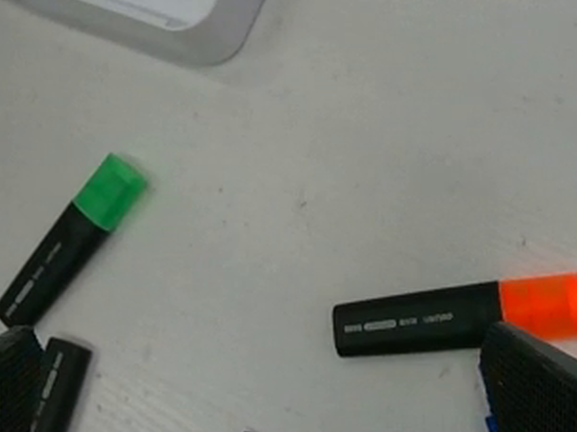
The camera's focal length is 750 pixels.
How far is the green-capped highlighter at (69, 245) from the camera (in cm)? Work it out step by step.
Real span: about 2.5 cm
Endpoints: (50, 230), (89, 260)
Span in the image = sqrt((89 - 50)^2 + (260 - 230)^2) = 49 px
Depth = focal length * real span / span in the image = 750 * 2.5 / 49 = 38.3 cm
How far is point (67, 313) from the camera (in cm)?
38.9
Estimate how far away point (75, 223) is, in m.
0.380
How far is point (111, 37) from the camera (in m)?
0.414
